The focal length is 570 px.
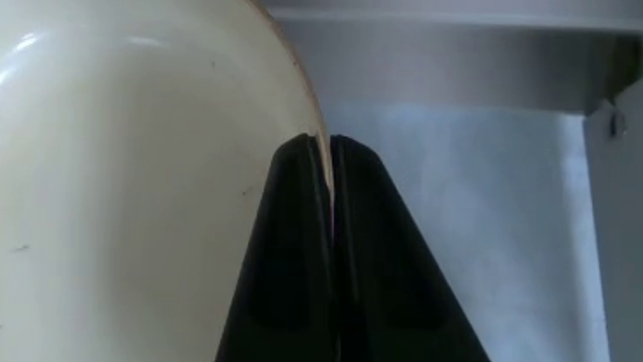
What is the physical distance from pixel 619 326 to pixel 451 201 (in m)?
0.264

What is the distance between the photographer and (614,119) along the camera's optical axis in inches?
22.19

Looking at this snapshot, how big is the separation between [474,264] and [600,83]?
12.11 inches

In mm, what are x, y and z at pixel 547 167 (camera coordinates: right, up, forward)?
(303, 19, 788)

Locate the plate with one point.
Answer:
(41, 207)

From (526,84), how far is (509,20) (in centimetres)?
28.2

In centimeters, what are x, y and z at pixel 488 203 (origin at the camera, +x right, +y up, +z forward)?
(22.9, -3.1, 80.2)

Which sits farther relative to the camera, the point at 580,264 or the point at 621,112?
the point at 580,264

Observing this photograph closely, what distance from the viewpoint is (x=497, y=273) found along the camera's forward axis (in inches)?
31.38

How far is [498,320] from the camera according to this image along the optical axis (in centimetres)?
79.4

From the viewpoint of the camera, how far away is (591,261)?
773 millimetres

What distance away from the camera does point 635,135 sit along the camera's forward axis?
1.694ft

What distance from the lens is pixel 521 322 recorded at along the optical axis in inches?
30.98

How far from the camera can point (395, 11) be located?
42.3 centimetres

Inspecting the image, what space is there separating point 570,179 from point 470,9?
1.468 ft

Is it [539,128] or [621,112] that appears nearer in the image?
[621,112]

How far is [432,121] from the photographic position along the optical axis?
0.817 m
